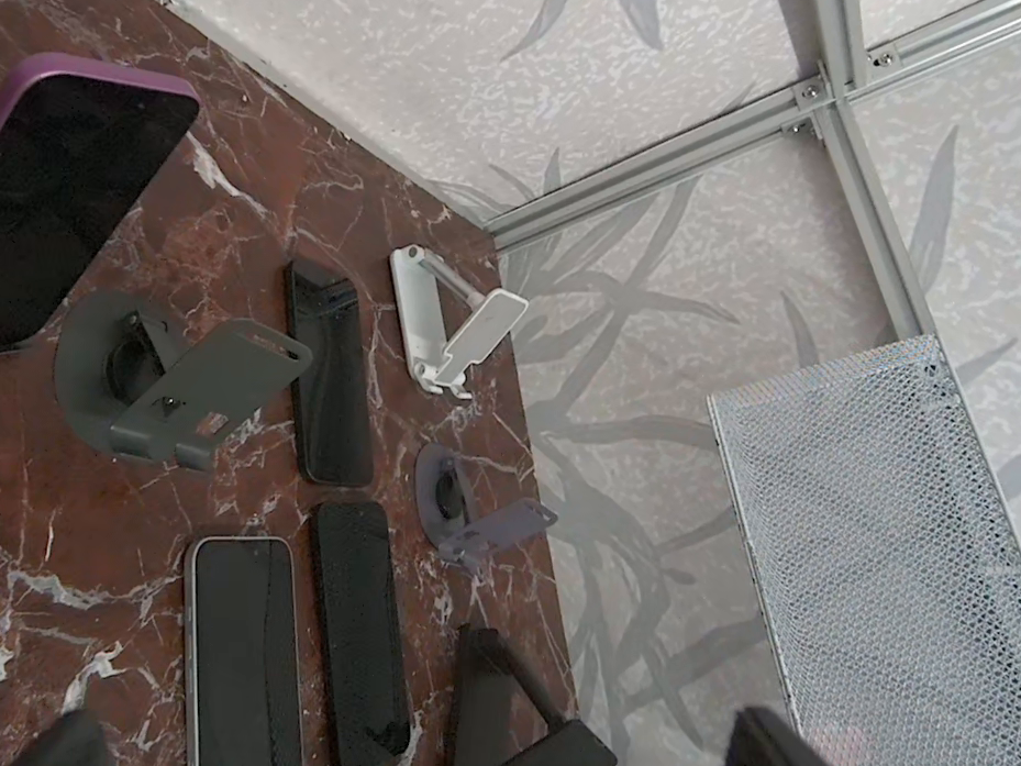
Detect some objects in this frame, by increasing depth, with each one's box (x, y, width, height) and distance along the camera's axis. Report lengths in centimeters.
- black phone stand: [55, 291, 256, 179], 37.3 cm
- black smartphone: [288, 259, 87, 228], 49.9 cm
- black phone stand: [415, 443, 143, 127], 56.7 cm
- white phone stand: [391, 246, 139, 154], 61.8 cm

